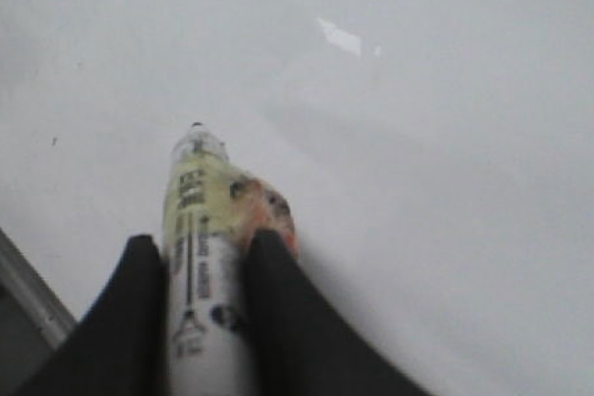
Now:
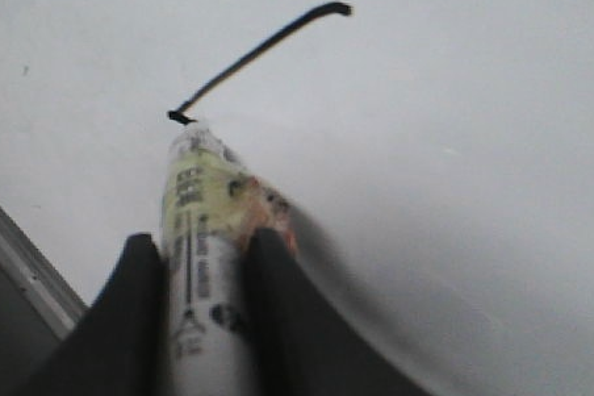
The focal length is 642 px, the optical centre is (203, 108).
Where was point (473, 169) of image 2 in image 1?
[385, 228]
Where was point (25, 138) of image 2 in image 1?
[49, 198]
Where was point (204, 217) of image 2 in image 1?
moved
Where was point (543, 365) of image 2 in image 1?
[432, 374]
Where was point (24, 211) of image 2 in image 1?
[44, 260]
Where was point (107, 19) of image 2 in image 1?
[123, 105]
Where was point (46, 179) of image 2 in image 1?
[65, 233]
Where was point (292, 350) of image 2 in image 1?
on the gripper
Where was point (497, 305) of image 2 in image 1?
[401, 330]
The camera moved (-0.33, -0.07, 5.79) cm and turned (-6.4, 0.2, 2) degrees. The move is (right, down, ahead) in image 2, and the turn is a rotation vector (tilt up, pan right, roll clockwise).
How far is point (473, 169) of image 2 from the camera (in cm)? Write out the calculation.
Same point in image 1: (385, 228)
Lens distortion: small
Corrected for the turn = (385, 228) rotated by (6.4, -0.2, -2) degrees = (383, 149)
Disparity in x = 383 - 473 = -90 px
Pixels from centre = 383 - 203 = 180 px
Depth = (focal length * move right - pixels from centre * move ahead) / disparity = (642 * (-0.33) - 180 * 5.79) / (-90) = (-211.86 - 1042.2) / (-90) = -1254.06 / (-90) = 13.9 cm
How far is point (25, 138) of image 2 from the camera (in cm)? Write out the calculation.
Same point in image 1: (49, 198)
Lens distortion: small
Corrected for the turn = (49, 198) rotated by (6.4, -0.2, -2) degrees = (50, 131)
Disparity in x = 50 - 25 = 25 px
Pixels from centre = 50 - 203 = -153 px
Depth = (focal length * move right - pixels from centre * move ahead) / disparity = (642 * (-0.33) - (-153) * 5.79) / 25 = (-211.86 - (-885.87)) / 25 = 674.01 / 25 = 27.0 cm
